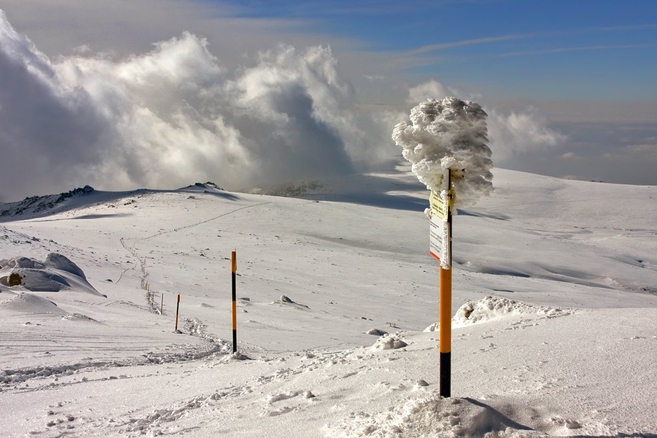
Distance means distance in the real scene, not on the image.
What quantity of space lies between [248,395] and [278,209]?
4562 cm

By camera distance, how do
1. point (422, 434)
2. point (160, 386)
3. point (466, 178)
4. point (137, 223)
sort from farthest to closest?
point (137, 223) > point (160, 386) > point (466, 178) > point (422, 434)

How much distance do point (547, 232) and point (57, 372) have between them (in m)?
57.5

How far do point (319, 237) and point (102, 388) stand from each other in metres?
34.7

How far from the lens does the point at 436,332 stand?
912 cm

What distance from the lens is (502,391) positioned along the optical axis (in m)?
4.84

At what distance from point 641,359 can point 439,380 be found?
2072 millimetres

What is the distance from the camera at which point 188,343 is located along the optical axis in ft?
35.1

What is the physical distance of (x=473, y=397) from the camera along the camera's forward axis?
4723mm

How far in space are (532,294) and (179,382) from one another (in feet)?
77.2

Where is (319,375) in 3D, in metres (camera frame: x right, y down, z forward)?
(-0.11, 1.92, 6.59)

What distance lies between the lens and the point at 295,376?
6.77 m

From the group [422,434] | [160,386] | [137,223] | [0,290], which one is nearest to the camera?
[422,434]

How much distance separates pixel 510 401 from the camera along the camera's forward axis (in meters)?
4.52

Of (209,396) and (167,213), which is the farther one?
(167,213)

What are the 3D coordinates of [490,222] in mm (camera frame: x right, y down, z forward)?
(17359, 322, 57406)

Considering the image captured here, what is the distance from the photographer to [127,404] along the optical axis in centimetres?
627

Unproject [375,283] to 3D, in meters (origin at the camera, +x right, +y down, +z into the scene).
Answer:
(2.32, 3.19, 26.66)

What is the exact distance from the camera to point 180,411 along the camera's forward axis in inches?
228

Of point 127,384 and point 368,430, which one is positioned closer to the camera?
point 368,430

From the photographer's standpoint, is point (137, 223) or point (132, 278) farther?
point (137, 223)

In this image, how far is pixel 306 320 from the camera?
1590 cm

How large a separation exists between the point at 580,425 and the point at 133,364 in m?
7.06
